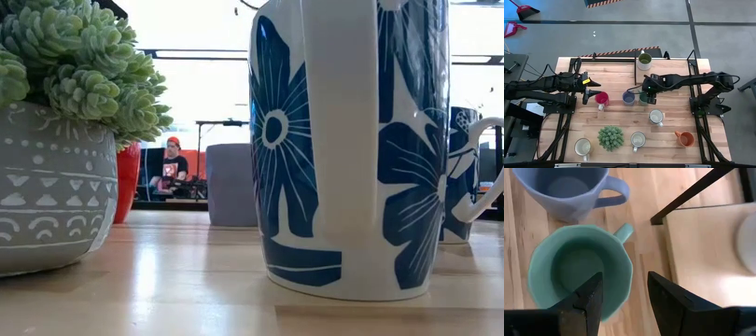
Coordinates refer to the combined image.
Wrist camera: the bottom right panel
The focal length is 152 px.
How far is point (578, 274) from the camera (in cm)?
20.5
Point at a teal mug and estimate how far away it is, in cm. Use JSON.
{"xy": [578, 268], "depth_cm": 20.5}
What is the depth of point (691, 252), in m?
0.210
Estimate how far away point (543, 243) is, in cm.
12.4
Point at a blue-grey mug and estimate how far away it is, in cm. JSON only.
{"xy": [570, 189], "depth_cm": 22.6}
